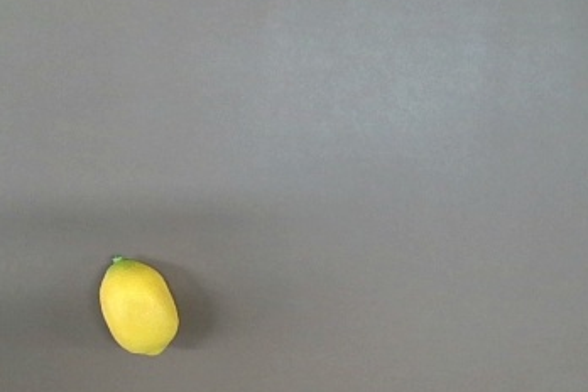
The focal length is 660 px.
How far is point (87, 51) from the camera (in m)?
0.585
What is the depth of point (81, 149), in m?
0.597
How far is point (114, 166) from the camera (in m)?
0.598
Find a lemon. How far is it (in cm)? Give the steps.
Pixel: (139, 306)
Edges: (118, 258), (157, 353)
Size in the image = √((157 − 118)² + (353 − 258)²) = 103 px
Physical size ≈ 9.0 cm
Distance = focal length × physical size / size in the image = 660 × 9.0 / 103 = 57.7 cm
